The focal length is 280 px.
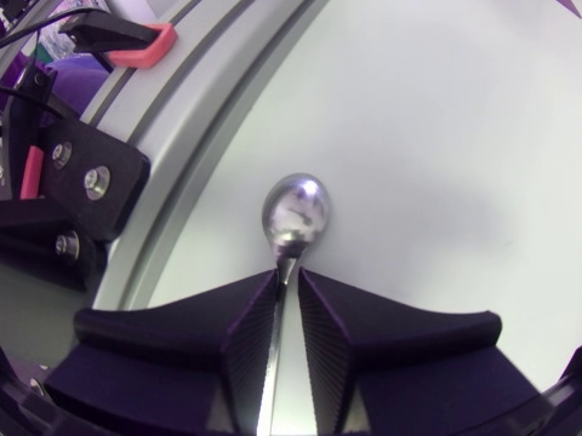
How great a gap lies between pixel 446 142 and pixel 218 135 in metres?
0.114

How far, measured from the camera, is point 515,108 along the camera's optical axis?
11.8 centimetres

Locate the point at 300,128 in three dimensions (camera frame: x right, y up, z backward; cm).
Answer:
(0.5, 4.5, -13.3)

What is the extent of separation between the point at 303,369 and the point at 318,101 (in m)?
0.132

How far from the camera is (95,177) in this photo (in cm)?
8.6

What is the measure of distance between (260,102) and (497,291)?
0.157 m

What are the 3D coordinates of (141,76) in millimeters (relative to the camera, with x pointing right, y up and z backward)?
(-76, 70, -111)

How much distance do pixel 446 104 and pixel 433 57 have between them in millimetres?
38

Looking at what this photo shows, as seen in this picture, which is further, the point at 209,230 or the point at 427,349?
the point at 209,230

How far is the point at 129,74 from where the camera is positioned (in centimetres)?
11.6

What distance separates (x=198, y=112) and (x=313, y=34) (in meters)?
0.102

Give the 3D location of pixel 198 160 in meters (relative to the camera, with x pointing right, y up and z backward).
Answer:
(-0.042, 0.026, -0.119)

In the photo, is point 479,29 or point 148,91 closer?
point 148,91

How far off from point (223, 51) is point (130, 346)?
0.393ft

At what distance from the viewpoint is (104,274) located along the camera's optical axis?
8.9 cm

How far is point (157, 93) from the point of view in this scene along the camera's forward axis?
105mm

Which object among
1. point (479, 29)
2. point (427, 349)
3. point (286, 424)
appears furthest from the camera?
point (479, 29)

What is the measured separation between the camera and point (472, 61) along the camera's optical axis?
0.425 ft

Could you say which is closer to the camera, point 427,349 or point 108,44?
point 427,349

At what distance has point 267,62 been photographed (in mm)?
132

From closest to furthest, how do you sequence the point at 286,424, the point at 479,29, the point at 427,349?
the point at 427,349 → the point at 286,424 → the point at 479,29

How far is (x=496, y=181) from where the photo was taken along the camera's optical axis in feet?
0.369

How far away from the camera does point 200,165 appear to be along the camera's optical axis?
0.400 ft
